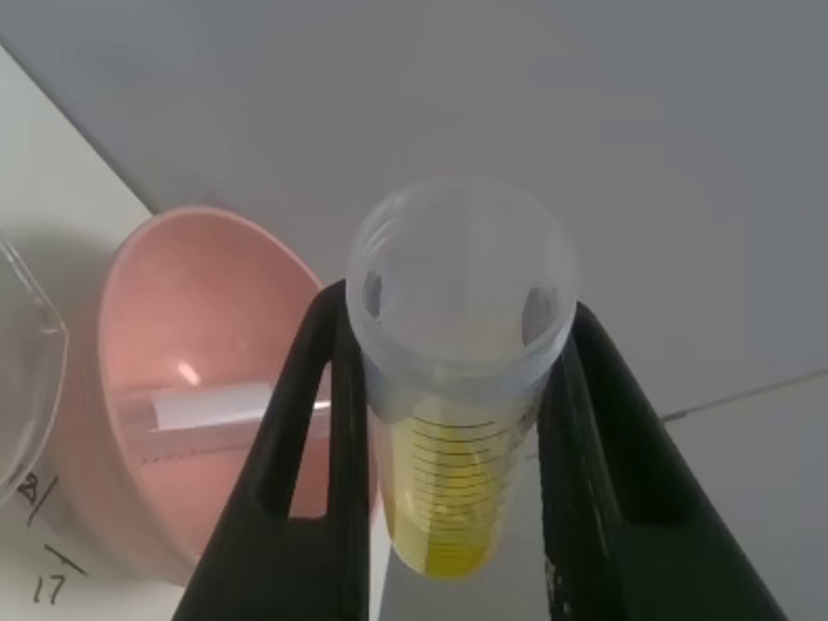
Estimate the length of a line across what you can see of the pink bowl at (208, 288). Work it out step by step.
True span ≈ 13.0 cm
Edge pixels: (97, 537), (236, 216)
Span in the image = √((236 − 97)² + (537 − 216)²) = 350 px
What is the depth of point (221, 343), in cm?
30.4
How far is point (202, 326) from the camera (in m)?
0.298
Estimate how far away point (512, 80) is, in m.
0.278
